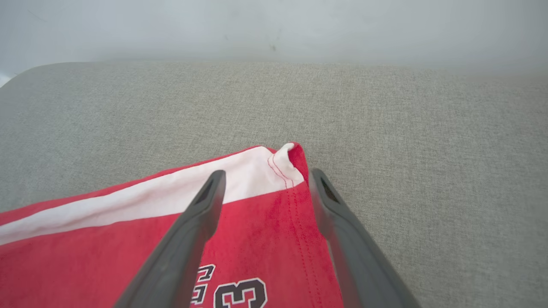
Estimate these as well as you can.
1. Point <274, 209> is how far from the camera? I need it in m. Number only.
0.147
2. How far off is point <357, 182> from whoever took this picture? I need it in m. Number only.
0.155
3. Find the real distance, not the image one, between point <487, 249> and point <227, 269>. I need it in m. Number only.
0.163
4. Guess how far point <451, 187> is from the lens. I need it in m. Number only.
0.142
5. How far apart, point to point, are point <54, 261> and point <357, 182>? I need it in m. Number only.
0.244
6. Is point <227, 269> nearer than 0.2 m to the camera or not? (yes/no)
Yes.
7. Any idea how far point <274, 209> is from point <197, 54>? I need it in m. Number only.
0.424
